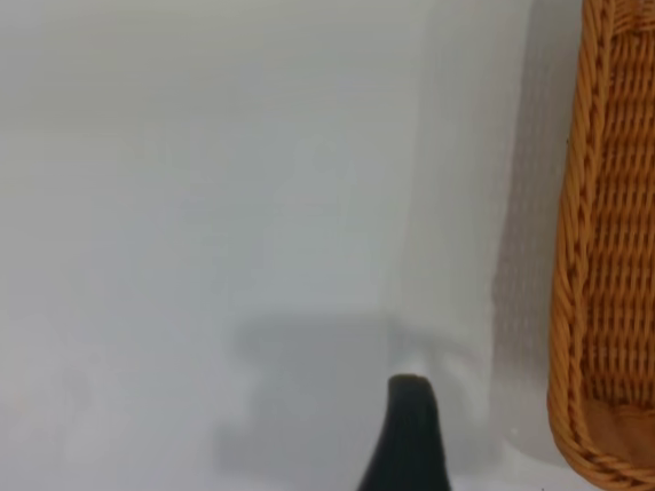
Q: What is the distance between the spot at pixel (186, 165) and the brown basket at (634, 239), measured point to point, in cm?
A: About 27.4 centimeters
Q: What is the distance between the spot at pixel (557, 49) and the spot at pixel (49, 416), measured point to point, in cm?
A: About 38.2 centimeters
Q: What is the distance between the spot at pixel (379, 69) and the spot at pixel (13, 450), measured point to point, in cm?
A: About 32.2 centimeters
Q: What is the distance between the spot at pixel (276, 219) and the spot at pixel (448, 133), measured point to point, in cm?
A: About 12.0 centimeters
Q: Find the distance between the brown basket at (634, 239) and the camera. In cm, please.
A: About 40.6 centimeters
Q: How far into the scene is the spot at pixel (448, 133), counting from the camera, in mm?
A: About 438 millimeters
